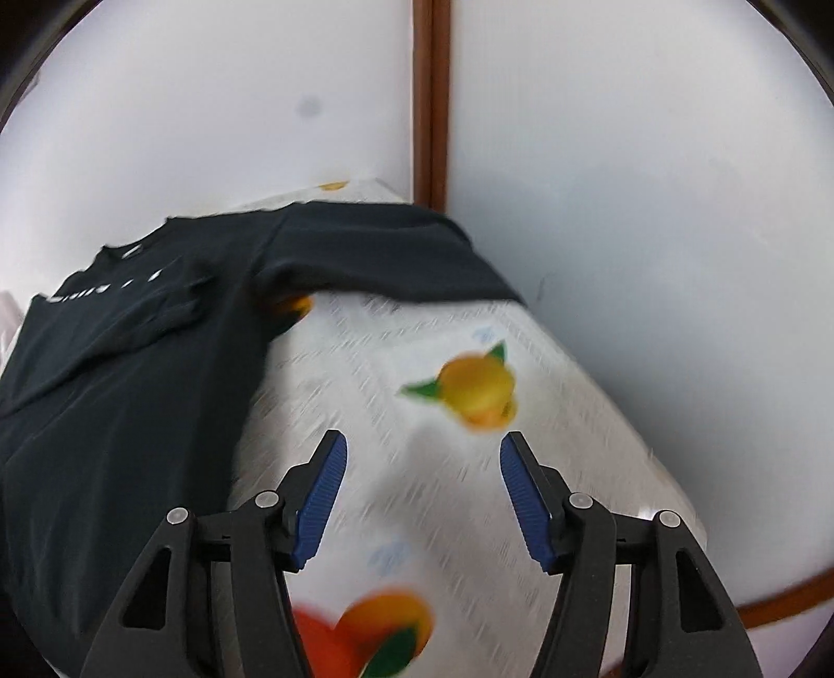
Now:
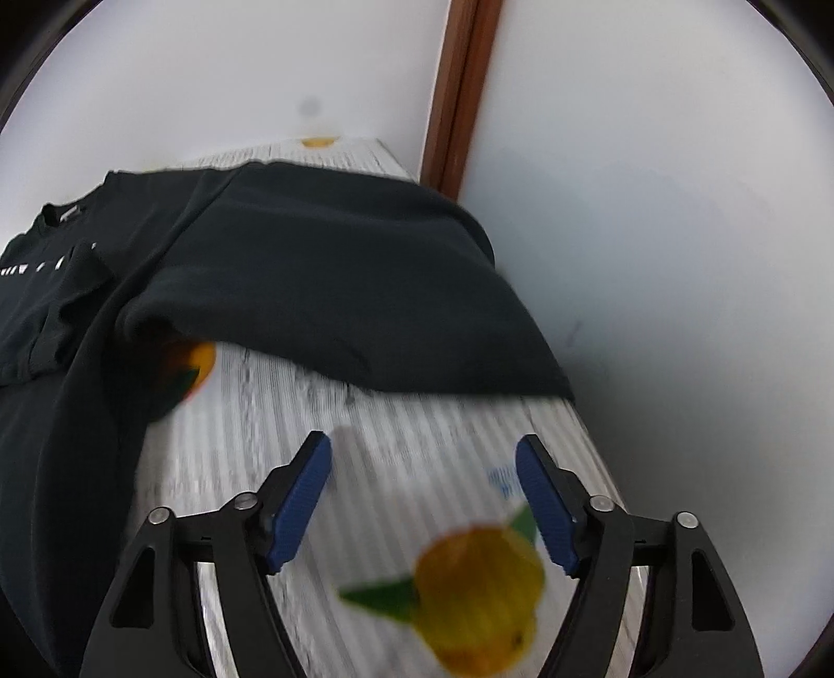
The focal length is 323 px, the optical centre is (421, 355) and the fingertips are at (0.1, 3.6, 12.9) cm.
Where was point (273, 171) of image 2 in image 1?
[313, 207]
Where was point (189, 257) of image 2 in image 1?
[280, 256]
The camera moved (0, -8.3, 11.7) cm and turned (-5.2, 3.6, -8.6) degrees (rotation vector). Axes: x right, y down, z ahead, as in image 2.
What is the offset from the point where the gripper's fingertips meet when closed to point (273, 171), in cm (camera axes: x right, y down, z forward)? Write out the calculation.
In image 1: (313, 207)
Lens distortion: too large to triangulate
Depth ≈ 21.1 cm
Right of the camera ≈ -12.0 cm
Down from the camera ≈ -14.9 cm
Offset = (right, down, depth) − fingertips = (-12.0, -14.9, 21.1) − (0.1, 3.6, 12.9) = (-12.1, -18.5, 8.2) cm
Would closing now pinch that exact spot? no
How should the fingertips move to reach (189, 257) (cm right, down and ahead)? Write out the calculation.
In image 1: (280, 256)
Lens distortion: too large to triangulate
Depth ≈ 14.8 cm
Right of the camera ≈ -13.7 cm
Down from the camera ≈ -5.8 cm
Offset = (right, down, depth) − fingertips = (-13.7, -5.8, 14.8) − (0.1, 3.6, 12.9) = (-13.8, -9.4, 1.9) cm
Would closing now pinch that exact spot? no
